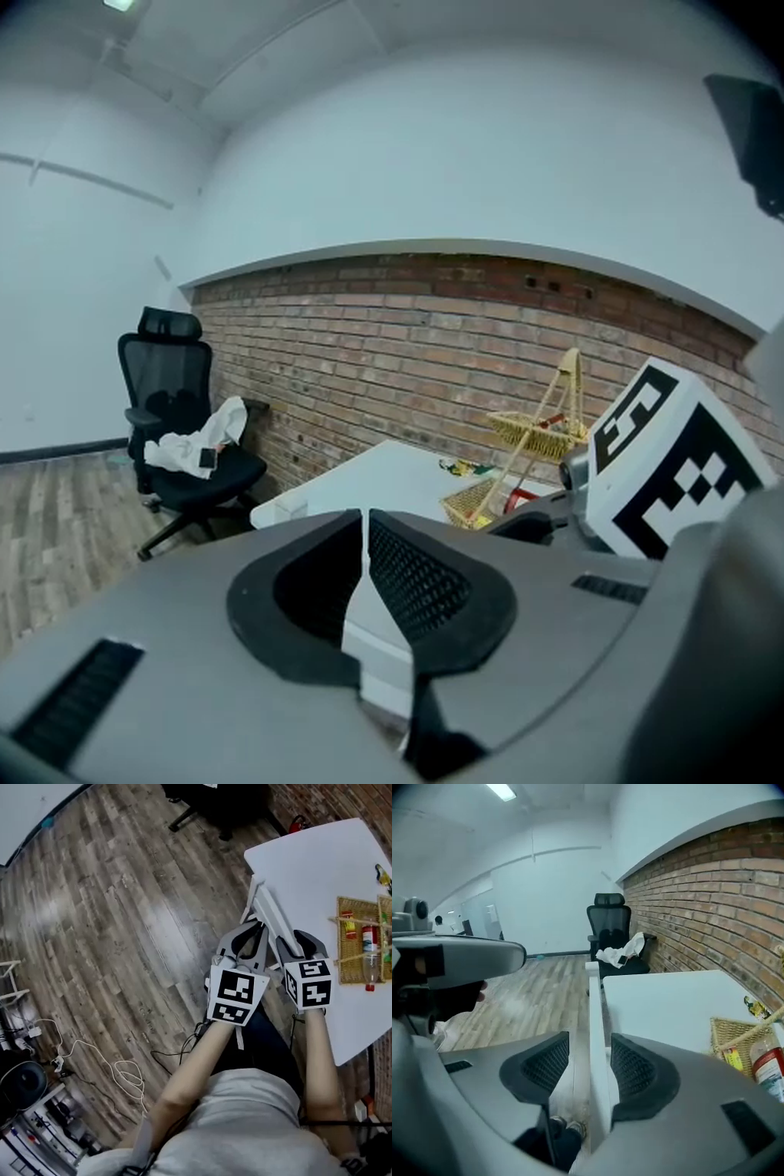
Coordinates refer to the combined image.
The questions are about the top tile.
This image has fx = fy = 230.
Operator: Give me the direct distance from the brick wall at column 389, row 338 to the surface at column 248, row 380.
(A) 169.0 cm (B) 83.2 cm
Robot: (B)
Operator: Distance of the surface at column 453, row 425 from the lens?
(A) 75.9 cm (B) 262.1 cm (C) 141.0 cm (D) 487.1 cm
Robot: (A)
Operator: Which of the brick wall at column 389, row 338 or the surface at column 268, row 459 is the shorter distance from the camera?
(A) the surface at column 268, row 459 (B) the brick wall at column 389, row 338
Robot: (B)
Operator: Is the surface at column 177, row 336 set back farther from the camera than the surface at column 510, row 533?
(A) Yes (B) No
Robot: (A)
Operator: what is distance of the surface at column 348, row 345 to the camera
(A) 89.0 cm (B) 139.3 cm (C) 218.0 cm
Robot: (A)
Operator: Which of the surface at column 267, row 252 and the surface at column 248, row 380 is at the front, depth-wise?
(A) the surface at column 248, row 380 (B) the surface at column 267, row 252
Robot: (B)
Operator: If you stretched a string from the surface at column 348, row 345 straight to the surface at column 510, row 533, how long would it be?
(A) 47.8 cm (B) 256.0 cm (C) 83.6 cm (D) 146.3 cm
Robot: (C)
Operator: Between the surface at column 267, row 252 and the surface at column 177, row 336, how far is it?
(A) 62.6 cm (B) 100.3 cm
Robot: (A)
